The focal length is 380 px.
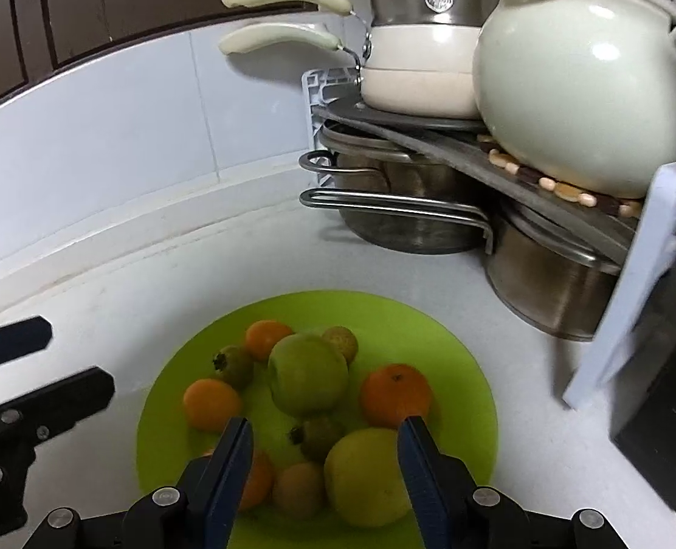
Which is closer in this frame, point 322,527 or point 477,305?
point 322,527

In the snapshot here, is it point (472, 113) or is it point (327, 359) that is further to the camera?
point (472, 113)

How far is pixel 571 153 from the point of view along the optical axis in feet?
0.54

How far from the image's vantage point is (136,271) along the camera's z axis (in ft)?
1.27

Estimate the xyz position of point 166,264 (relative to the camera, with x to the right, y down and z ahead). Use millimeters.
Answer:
(-193, -16, 393)

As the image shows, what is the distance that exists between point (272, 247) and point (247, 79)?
211 millimetres

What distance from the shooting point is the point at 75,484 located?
179 millimetres

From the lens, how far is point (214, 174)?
0.45 metres

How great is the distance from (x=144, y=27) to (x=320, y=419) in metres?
0.49

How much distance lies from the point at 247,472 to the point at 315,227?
35.2 centimetres

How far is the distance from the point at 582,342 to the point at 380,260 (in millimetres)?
204

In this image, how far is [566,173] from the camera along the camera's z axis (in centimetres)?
17.8

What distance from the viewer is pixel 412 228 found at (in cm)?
34.7

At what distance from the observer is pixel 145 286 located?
361 millimetres

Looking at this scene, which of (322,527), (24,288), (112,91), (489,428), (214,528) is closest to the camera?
(214,528)

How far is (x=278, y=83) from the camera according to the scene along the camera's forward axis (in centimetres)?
41.7

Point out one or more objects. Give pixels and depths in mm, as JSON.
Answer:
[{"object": "green apple", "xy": [308, 374], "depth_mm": 200}, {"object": "lime-green plate", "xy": [466, 393], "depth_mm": 212}, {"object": "yellow-green fruit", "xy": [366, 478], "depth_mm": 144}]

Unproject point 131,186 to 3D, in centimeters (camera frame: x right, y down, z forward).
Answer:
(-25.0, -11.5, 40.1)
